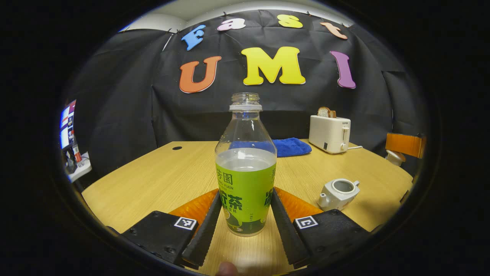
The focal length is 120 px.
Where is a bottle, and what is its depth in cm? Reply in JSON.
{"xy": [245, 151], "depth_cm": 9.3}
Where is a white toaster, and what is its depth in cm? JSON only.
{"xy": [329, 128], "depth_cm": 38.6}
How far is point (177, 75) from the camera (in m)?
0.613
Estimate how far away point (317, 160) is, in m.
0.347
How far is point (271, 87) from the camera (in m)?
0.552
